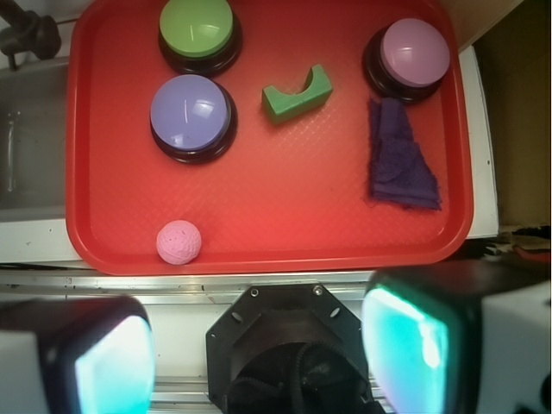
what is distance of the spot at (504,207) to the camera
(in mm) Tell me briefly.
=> 324 millimetres.
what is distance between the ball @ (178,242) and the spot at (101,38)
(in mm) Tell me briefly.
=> That's roughly 260 millimetres.
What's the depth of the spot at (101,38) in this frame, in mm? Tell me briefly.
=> Close to 313 millimetres.
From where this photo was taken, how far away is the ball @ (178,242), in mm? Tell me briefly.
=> About 269 millimetres from the camera.
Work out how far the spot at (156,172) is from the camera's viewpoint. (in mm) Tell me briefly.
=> Around 308 millimetres.
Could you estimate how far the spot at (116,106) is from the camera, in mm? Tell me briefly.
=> 309 millimetres.
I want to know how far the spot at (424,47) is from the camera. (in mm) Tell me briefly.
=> Its depth is about 288 millimetres.
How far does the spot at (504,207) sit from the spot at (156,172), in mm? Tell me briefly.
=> Roughly 411 millimetres in a straight line.
